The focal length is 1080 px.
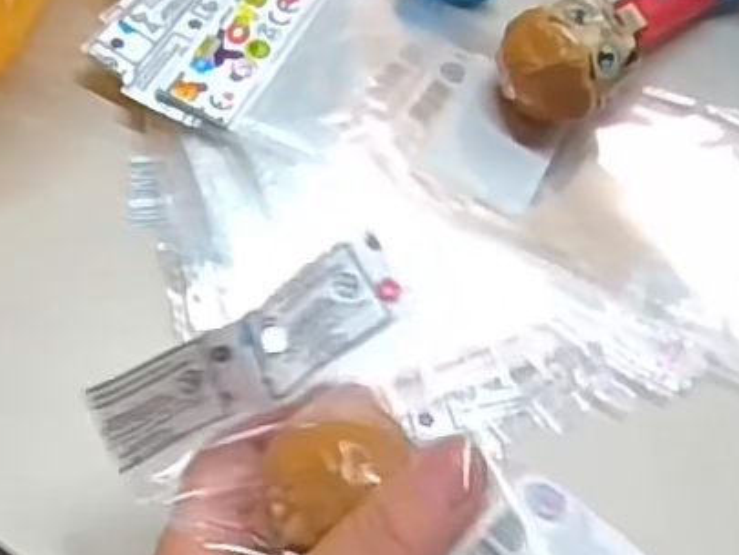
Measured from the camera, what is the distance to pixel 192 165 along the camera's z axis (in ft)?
1.270

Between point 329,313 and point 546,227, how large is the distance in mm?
118

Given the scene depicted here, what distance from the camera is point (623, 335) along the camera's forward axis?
0.372m

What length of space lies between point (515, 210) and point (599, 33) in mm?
68

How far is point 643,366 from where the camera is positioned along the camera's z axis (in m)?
0.368

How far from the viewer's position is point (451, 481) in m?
0.251

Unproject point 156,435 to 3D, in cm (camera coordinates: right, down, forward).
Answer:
(-5.6, 4.0, 27.8)

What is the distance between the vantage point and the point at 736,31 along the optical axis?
0.449m

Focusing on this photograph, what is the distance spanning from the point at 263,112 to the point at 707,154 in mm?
164

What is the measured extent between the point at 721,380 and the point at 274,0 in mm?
213

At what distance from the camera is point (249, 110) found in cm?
39.2

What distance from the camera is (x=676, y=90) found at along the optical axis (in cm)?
43.3

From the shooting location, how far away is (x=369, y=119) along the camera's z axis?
1.307 feet

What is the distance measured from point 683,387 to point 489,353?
0.208ft

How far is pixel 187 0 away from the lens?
0.417m

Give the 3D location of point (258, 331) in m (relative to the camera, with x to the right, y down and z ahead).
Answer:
(-0.030, 0.014, 0.281)

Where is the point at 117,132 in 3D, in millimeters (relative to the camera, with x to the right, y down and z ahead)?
(-96, -55, 398)

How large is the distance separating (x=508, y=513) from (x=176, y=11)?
0.804ft
